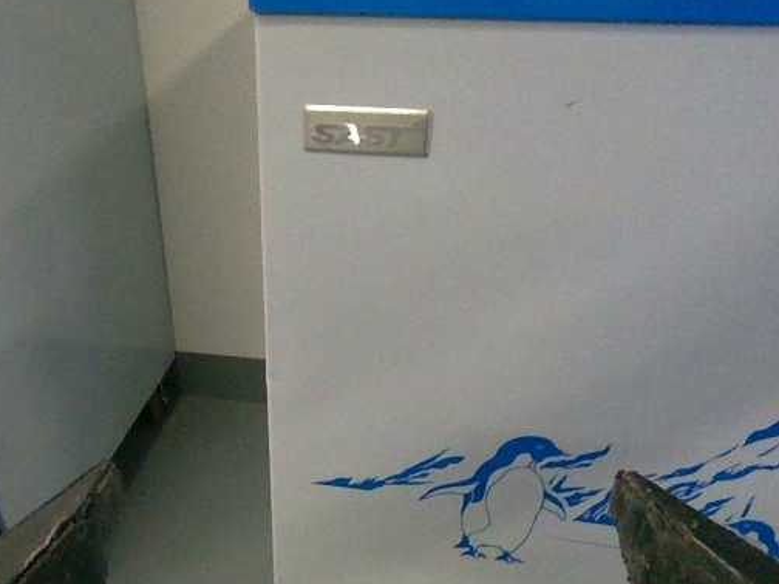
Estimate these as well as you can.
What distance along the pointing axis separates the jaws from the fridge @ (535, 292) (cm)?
26.5 cm
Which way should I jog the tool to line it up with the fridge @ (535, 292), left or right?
right
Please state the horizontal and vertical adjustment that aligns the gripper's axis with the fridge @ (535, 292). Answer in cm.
12.8 cm right, 8.2 cm down
